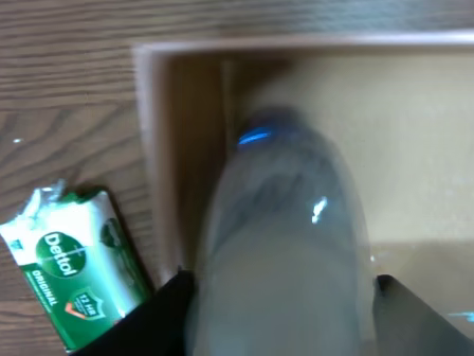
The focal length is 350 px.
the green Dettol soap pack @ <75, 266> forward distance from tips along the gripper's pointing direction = 2.9 in
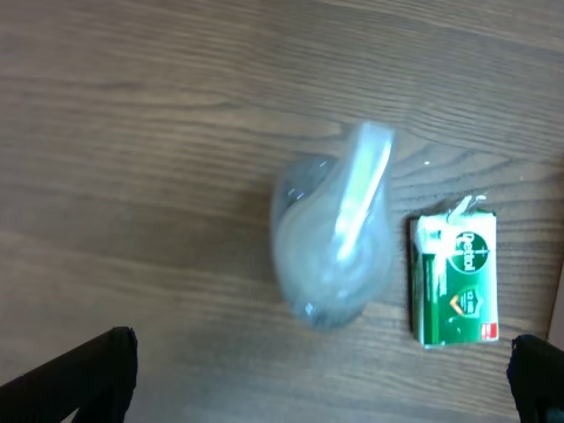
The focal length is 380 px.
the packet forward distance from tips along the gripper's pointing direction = 5.4 in
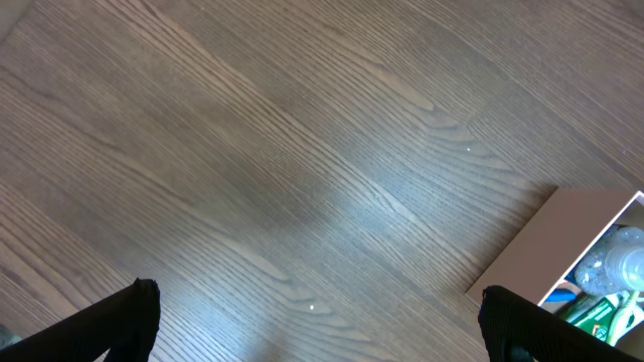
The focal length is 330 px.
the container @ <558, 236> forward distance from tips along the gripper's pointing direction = 8.7 in
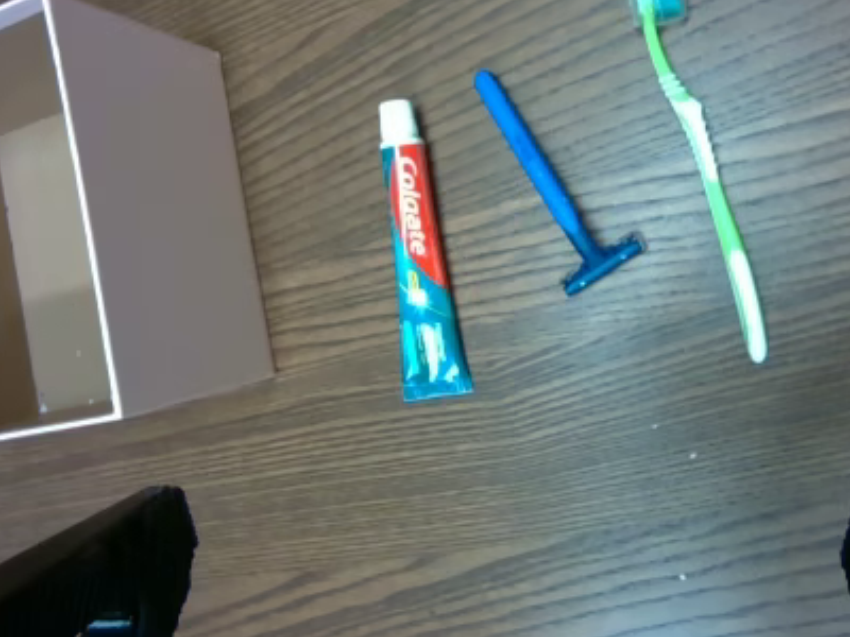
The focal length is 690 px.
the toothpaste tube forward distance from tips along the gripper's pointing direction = 9.3 in
